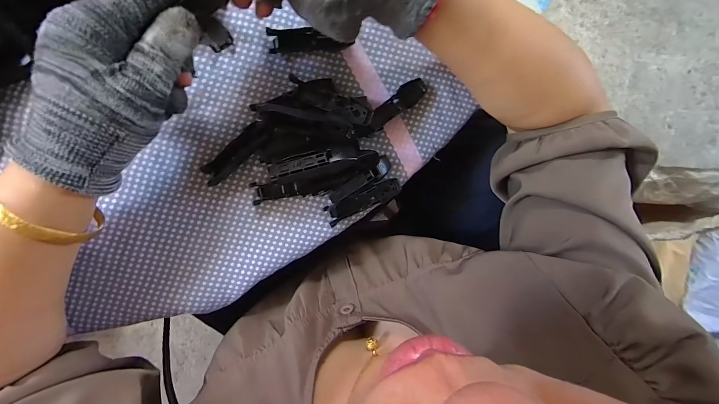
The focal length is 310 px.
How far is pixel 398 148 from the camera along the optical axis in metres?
0.273

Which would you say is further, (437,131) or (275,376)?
(437,131)

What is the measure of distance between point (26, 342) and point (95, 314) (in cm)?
4.5

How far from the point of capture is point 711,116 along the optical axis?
130.6cm

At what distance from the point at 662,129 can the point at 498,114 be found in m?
1.457

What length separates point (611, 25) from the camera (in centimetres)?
115.0

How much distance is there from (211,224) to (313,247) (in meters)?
0.087

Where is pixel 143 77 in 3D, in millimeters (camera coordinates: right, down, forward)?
(-114, -65, 161)

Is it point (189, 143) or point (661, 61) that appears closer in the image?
point (189, 143)

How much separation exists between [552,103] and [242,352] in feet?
1.067

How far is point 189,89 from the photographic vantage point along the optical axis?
0.240 m

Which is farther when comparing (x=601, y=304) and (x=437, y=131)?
(x=437, y=131)

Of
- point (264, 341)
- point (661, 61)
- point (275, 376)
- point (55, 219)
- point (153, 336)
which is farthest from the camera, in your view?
point (661, 61)

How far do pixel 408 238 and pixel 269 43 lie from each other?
0.220m

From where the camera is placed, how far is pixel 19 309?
19.7 cm

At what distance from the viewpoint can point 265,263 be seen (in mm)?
265

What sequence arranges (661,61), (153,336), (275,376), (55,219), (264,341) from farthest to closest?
(661,61) → (153,336) → (264,341) → (275,376) → (55,219)

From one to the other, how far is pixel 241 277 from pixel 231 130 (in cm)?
12.5

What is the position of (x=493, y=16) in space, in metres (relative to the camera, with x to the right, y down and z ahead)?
(0.090, -0.124, 0.205)

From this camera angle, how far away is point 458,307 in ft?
0.757

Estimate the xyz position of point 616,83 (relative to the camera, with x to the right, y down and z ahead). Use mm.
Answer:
(974, -451, 1156)

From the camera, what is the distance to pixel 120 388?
212 mm

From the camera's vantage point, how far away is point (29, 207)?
16.1 cm
